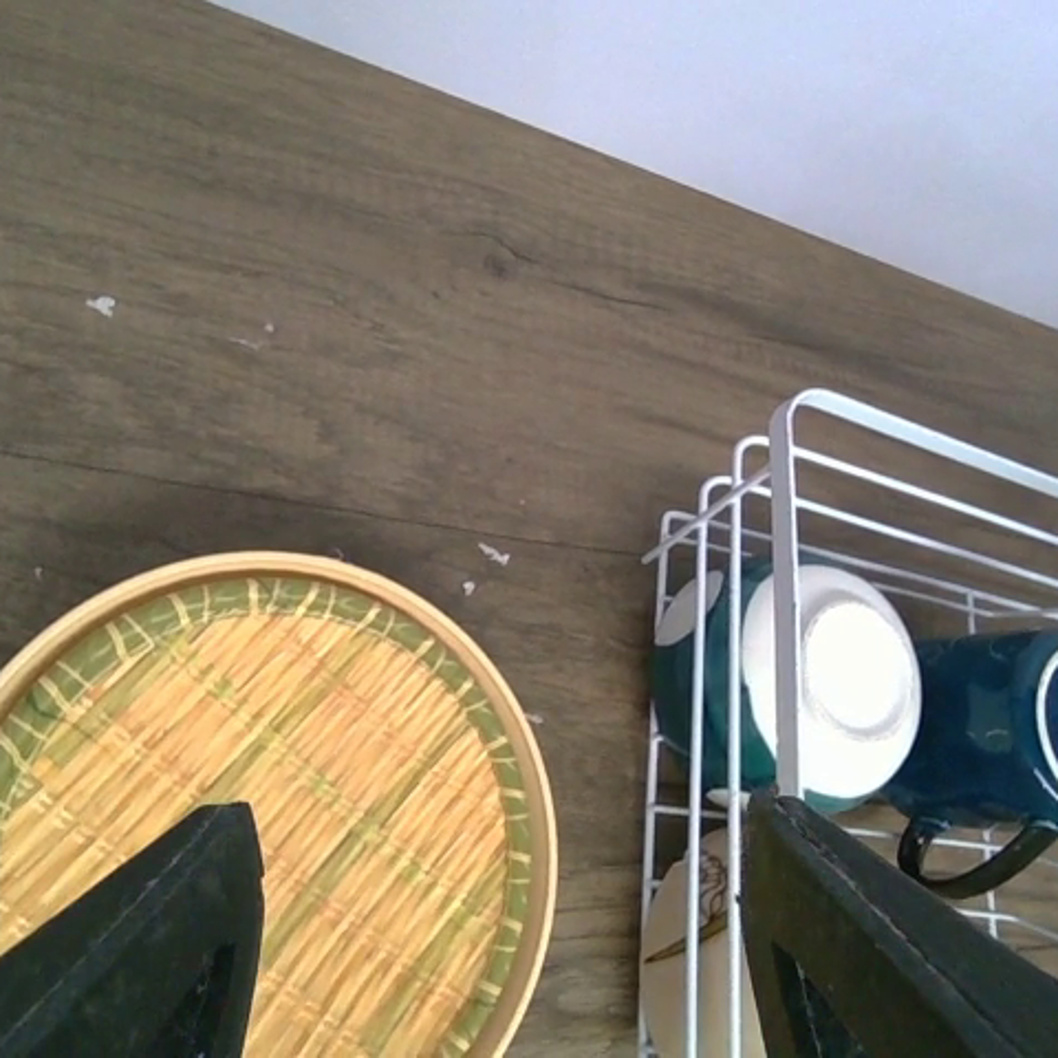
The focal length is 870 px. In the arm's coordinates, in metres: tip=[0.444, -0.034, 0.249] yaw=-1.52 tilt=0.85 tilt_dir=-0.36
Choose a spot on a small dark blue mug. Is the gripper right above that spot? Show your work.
Small dark blue mug: pixel (1039, 737)
Spot straight below the gripper: (219, 836)
Gap right in the picture ≈ 0.289 m
Gap up in the picture ≈ 0.033 m
Picture right, in the arm's axes = (cos(yaw), sin(yaw)) = (cos(-1.52), sin(-1.52)) = (0.051, -0.999)
Picture up, in the arm's axes = (-sin(yaw), cos(yaw)) = (0.999, 0.051)
Move = gap right × picture right + gap up × picture up = 0.289 × (0.051, -0.999) + 0.033 × (0.999, 0.051) = (0.048, -0.287) m
Target = tip + move = (0.444, -0.034) + (0.048, -0.287) = (0.492, -0.321) m
Distance to move = √(0.048² + (-0.287)²) = 0.291 m
Lined up (within 0.02 m)? 0.291 ≥ 0.02, so no
